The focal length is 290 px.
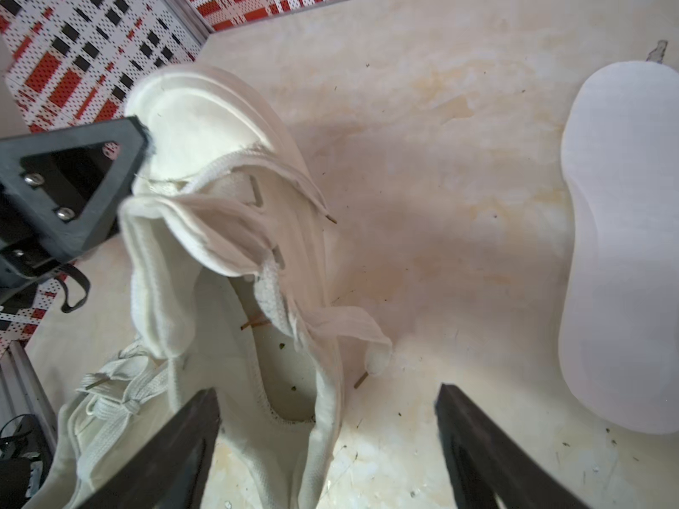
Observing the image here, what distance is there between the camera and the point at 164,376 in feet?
0.799

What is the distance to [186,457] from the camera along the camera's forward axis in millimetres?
78

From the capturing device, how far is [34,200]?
0.483ft

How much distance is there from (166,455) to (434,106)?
33.5cm

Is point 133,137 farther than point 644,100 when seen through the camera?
No

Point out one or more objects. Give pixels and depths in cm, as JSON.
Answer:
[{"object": "white insole", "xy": [640, 247], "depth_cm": 19.6}]

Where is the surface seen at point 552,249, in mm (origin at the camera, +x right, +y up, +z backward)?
(153, 4, -216)

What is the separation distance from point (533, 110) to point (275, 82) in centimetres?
36.2

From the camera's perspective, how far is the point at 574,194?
0.222m

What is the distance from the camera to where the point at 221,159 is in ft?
0.445

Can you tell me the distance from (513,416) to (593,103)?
0.234 meters

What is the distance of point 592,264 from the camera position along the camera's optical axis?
203 millimetres

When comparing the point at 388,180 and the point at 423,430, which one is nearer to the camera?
the point at 423,430

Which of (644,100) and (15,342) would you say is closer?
(644,100)

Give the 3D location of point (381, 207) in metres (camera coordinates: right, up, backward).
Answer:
(0.041, 0.044, -0.289)

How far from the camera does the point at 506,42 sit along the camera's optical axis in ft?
0.968

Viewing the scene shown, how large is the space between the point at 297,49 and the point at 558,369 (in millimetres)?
509

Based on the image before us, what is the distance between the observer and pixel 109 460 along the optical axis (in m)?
0.221
